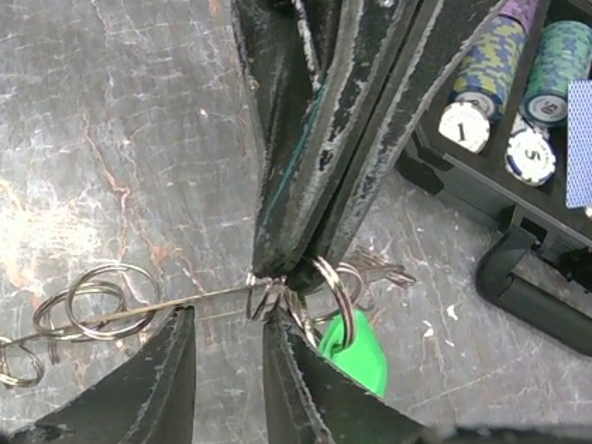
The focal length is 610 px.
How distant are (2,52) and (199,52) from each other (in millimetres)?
132

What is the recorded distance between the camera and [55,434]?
0.070 metres

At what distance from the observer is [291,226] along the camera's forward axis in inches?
4.45

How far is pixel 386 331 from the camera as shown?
427mm

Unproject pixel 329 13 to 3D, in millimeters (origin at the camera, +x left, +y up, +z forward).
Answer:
(-6, 42, 127)

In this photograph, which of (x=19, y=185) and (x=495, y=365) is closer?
(x=19, y=185)

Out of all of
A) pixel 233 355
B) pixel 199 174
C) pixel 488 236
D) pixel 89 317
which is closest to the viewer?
pixel 89 317

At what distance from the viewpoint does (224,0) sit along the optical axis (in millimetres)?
451

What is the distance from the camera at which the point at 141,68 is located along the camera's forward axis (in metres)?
0.413

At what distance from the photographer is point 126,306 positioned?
36.7 centimetres

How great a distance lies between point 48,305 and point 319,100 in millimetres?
289

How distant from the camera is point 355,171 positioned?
11.5 centimetres

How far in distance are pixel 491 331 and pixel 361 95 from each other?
383 mm

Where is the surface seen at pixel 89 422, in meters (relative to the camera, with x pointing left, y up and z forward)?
(0.027, -0.026, 0.076)

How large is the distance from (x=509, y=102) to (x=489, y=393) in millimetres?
206

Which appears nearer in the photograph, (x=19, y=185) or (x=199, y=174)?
(x=19, y=185)

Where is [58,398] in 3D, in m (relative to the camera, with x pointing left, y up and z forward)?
(0.138, -0.103, 0.338)

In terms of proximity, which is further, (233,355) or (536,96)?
(536,96)

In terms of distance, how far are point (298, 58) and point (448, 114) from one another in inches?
12.34

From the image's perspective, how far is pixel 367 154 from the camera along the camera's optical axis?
0.114 metres

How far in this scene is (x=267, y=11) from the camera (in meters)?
0.151

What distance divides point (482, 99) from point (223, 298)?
8.70 inches

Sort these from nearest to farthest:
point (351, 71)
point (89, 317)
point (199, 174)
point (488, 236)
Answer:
point (351, 71)
point (89, 317)
point (199, 174)
point (488, 236)
